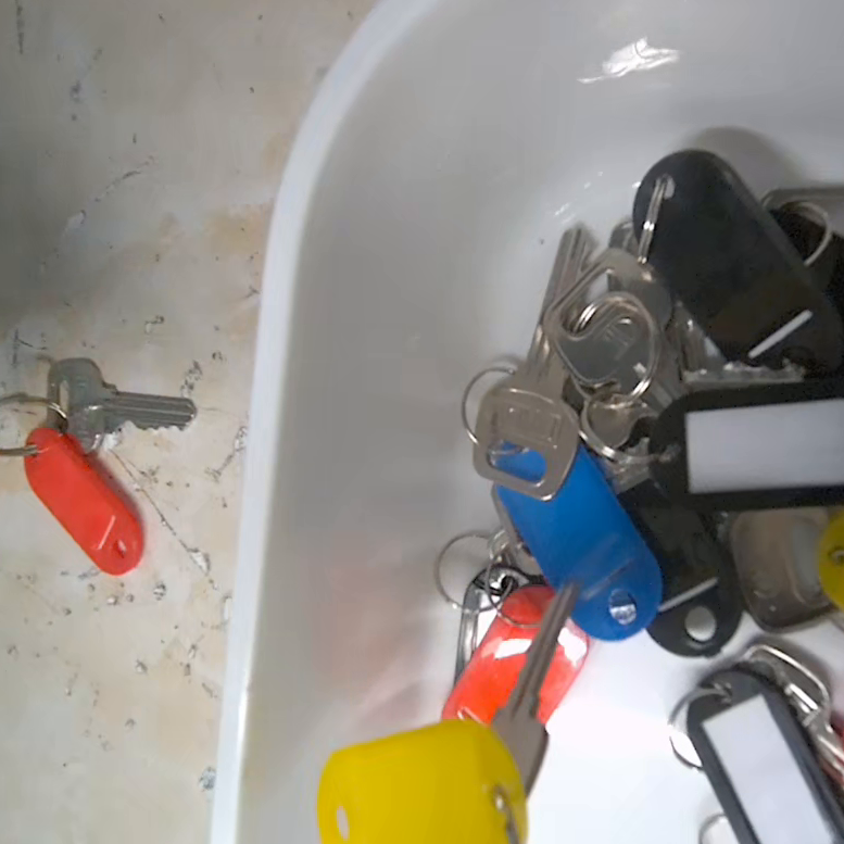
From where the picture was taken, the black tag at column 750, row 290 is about 13.2 centimeters away.
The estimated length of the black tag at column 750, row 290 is 4.7 centimeters.
